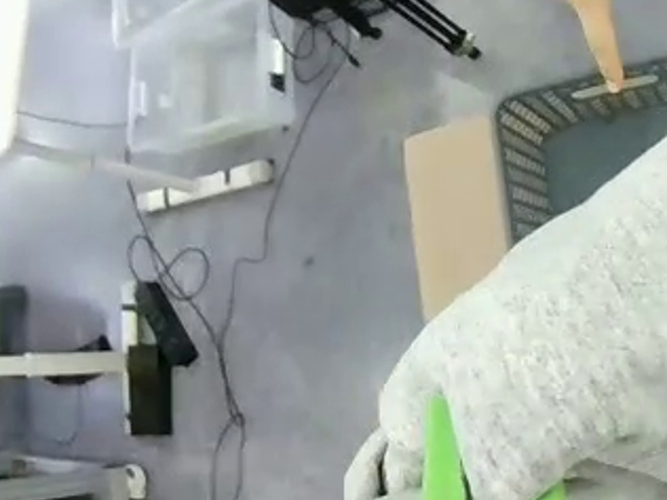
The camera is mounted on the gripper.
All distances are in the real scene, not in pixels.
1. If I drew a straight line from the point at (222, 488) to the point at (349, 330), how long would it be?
64 cm
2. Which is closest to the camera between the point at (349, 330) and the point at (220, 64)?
the point at (349, 330)
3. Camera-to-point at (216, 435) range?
214 cm
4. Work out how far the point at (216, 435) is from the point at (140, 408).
27 cm
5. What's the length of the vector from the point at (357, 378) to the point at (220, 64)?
101 cm
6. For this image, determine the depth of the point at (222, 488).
212 cm
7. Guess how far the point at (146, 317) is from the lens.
227 cm
